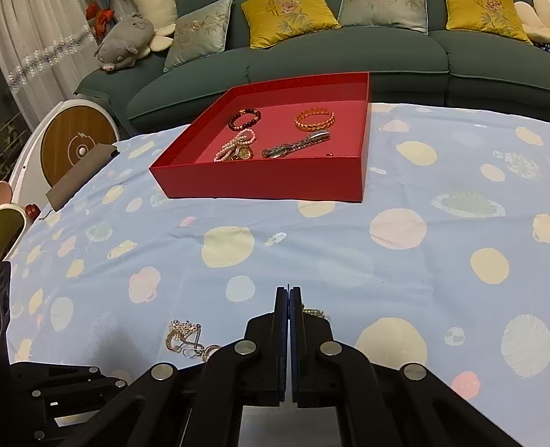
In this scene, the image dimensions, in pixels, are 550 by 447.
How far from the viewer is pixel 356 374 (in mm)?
64

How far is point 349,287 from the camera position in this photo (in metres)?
0.18

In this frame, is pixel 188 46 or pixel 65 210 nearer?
pixel 65 210

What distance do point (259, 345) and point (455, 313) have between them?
0.14 metres

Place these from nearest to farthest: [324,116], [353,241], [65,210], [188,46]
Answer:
[353,241]
[324,116]
[65,210]
[188,46]

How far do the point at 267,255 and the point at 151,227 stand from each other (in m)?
0.16

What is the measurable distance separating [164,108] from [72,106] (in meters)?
0.47

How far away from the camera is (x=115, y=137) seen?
3.814ft

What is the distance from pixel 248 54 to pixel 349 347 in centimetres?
117.9

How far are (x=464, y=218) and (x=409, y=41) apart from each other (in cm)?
84.3

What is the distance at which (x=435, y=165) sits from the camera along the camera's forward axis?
242mm

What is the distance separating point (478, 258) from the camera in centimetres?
16.2

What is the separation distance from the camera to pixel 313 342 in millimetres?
84

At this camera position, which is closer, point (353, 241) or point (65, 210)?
point (353, 241)

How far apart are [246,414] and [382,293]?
122mm

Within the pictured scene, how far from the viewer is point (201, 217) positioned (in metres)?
0.28

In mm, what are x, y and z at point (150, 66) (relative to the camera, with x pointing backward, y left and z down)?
(-1222, 717, -885)

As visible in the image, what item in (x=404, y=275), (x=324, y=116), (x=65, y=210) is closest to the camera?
(x=404, y=275)

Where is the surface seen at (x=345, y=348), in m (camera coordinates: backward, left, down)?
(-0.077, -0.022, 0.040)

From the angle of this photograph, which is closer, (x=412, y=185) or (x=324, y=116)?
(x=412, y=185)

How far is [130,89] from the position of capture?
114.1cm

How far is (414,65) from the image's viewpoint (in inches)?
26.02

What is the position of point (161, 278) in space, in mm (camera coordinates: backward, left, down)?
(-236, 109, 52)
